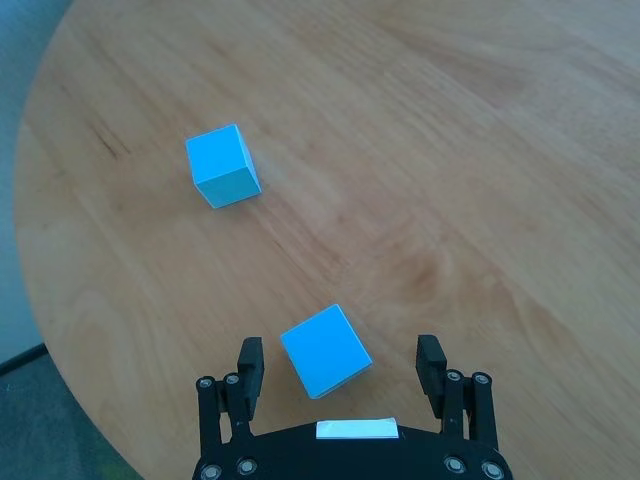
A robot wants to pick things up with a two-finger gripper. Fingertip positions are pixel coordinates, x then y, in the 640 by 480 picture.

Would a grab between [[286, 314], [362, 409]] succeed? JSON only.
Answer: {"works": true}

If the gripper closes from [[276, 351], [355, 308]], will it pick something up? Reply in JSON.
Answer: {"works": true}

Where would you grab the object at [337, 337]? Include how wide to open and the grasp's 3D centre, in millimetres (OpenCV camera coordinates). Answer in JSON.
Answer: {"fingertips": [[281, 381], [376, 326]], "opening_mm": 53, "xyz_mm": [7, 53, 189]}

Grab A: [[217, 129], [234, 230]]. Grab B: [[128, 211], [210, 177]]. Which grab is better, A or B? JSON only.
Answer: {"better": "A", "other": "finger_hits_object"}

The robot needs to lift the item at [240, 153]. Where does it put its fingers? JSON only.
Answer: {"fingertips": [[187, 190], [271, 161]]}

